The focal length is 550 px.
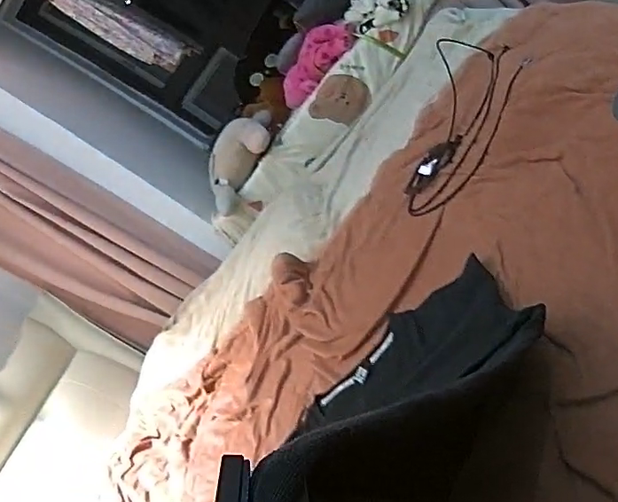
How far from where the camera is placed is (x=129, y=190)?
1.99m

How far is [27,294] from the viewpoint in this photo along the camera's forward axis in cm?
203.5

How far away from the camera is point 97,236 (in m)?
1.95

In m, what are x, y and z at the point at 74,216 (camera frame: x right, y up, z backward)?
(-0.831, 0.138, -1.894)

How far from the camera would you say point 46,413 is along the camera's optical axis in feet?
5.65

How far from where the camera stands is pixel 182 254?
2.03 meters

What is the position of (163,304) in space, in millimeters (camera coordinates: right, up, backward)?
(-533, -193, -2015)

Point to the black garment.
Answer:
[426,372]

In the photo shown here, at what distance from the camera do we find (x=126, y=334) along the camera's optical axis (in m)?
2.09

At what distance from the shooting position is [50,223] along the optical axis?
6.309 ft

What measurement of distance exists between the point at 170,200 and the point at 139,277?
0.30 m

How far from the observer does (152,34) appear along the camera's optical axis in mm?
1996
